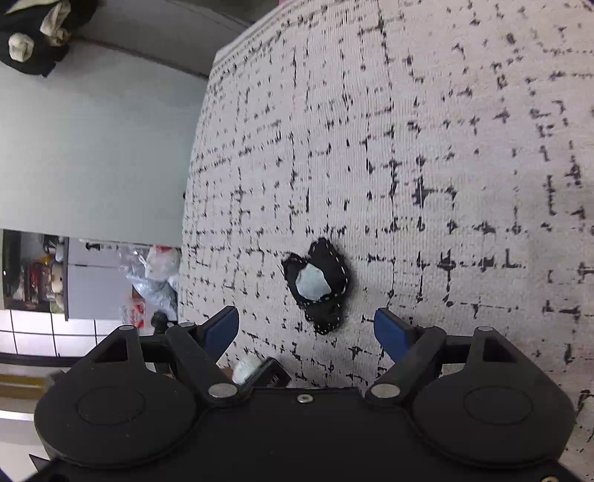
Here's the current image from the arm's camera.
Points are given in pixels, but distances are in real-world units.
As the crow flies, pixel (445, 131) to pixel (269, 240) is 17 centimetres.
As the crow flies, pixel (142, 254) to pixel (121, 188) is 36 centimetres.
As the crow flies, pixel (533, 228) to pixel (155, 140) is 137 centimetres.
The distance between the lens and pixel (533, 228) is 10 centimetres.
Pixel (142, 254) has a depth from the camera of 123 centimetres.
